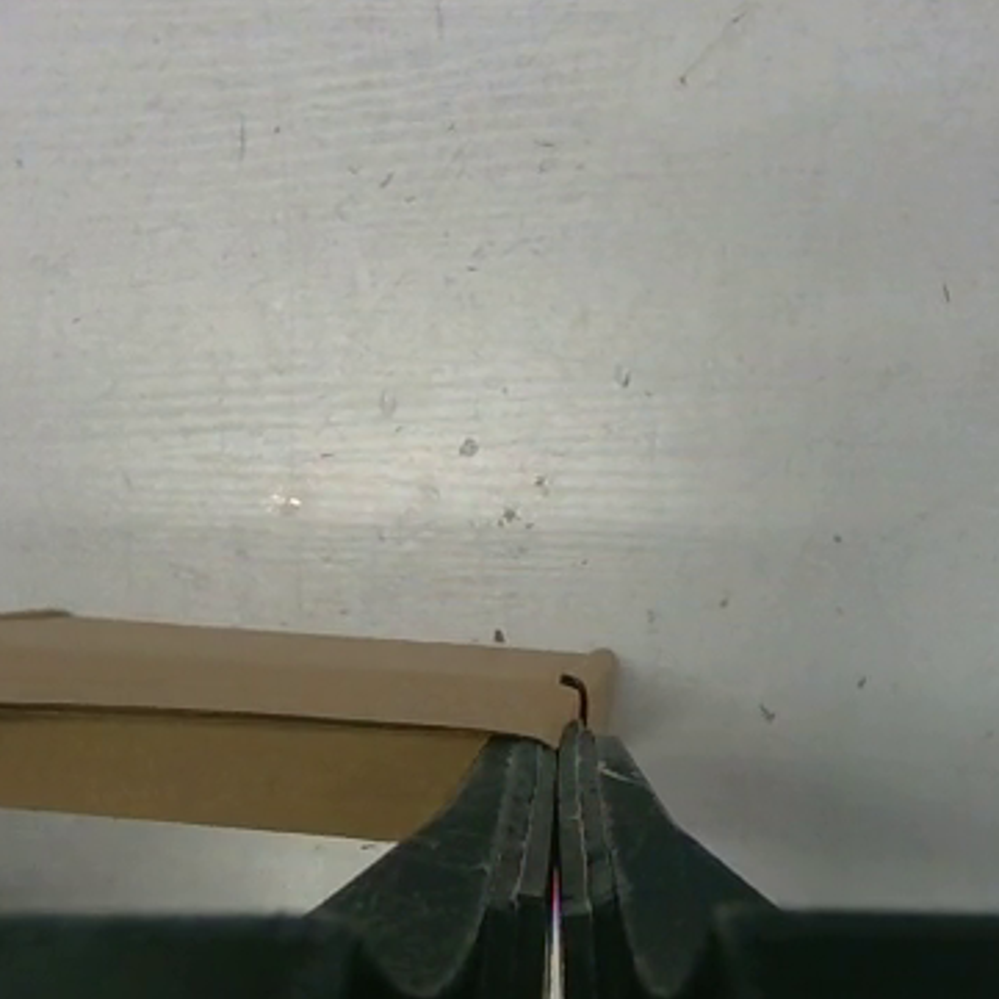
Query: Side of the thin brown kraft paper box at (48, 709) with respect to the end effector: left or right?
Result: Left
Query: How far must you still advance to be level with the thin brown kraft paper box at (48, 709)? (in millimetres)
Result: 9 millimetres
